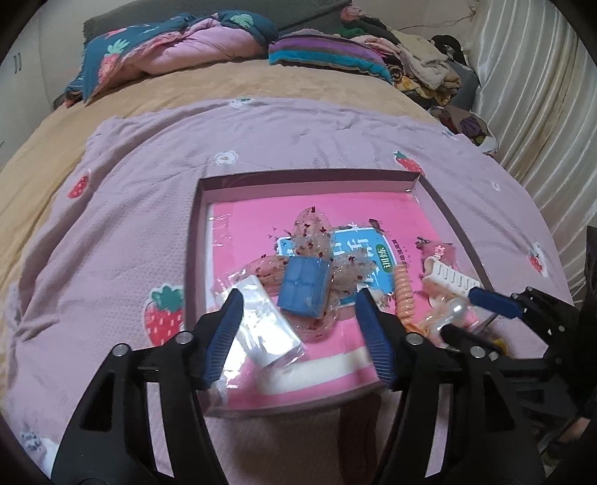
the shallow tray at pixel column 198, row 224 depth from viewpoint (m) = 0.215
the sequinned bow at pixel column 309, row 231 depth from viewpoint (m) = 0.203
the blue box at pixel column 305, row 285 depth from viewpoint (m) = 0.163
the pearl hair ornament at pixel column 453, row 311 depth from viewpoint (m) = 0.164
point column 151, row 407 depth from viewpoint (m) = 0.119
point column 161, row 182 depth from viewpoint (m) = 0.256
